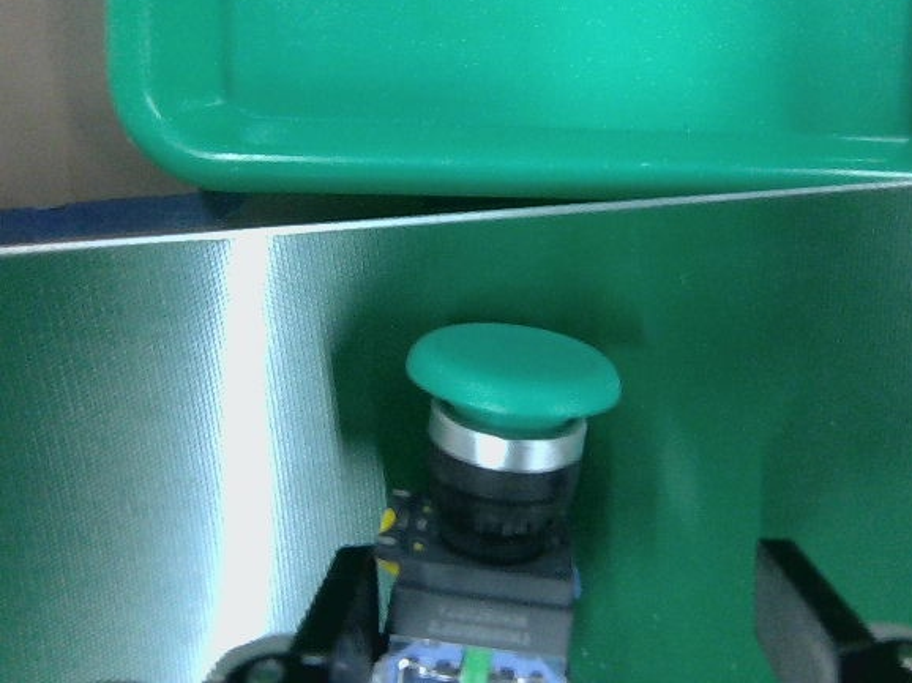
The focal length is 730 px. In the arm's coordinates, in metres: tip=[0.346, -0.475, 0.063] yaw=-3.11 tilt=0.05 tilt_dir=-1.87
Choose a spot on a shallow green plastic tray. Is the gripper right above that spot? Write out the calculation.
Shallow green plastic tray: at (545, 60)
Going straight down, the gripper lands at: (562, 568)
Error right in the picture ~ 0.003 m
Error up in the picture ~ 0.124 m
Picture right, in the arm's axes = (cos(yaw), sin(yaw)) = (cos(-3.11), sin(-3.11)) = (-1.000, -0.032)
Picture up, in the arm's axes = (-sin(yaw), cos(yaw)) = (0.032, -1.000)
Move = error right * picture right + error up * picture up = 0.003 * (-1.000, -0.032) + 0.124 * (0.032, -1.000) = (0.001, -0.124) m
Target = tip + move = (0.346, -0.475) + (0.001, -0.124) = (0.347, -0.599) m
Length of the move = sqrt(0.001**2 + (-0.124)**2) = 0.124 m
Lined up (within 0.02 m)? 0.124 >= 0.02, so no
